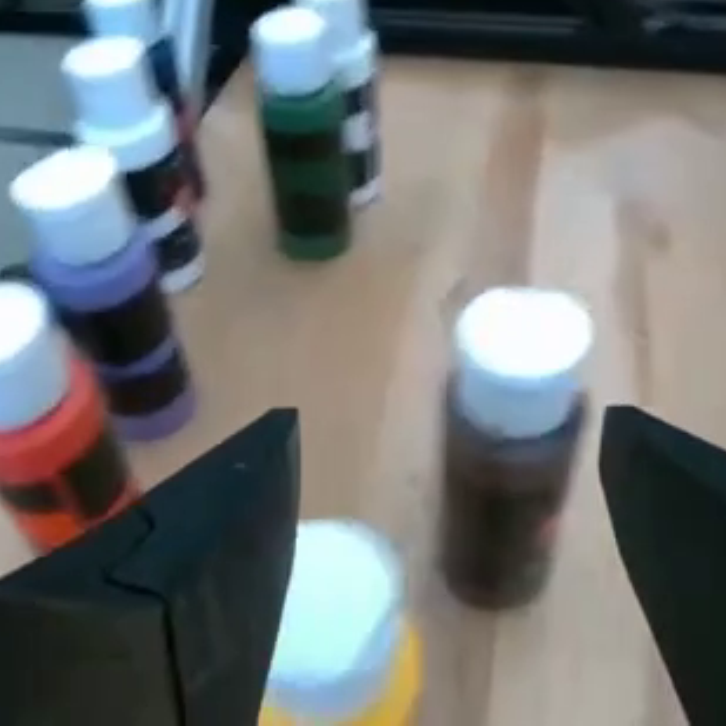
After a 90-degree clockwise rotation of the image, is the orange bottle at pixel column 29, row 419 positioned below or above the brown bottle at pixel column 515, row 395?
above
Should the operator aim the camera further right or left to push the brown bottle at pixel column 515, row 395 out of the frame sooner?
left
